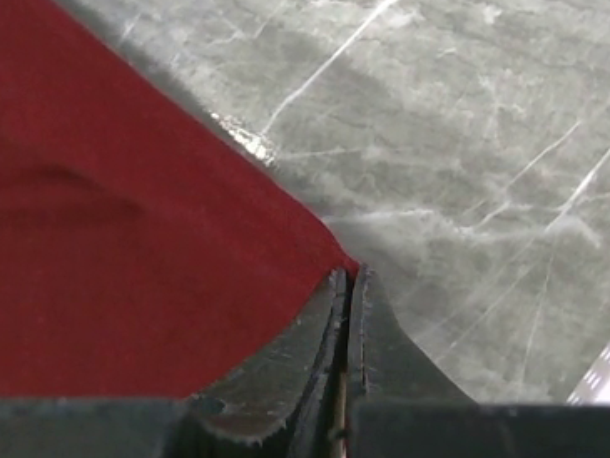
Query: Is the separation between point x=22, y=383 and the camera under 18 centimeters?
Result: nope
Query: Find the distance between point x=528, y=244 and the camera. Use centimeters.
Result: about 27.2 centimeters
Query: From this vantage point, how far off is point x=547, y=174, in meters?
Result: about 0.272 meters
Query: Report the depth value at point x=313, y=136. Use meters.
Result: about 0.283 meters
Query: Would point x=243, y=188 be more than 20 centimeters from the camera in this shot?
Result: yep
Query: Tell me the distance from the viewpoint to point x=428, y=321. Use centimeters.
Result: about 27.6 centimeters
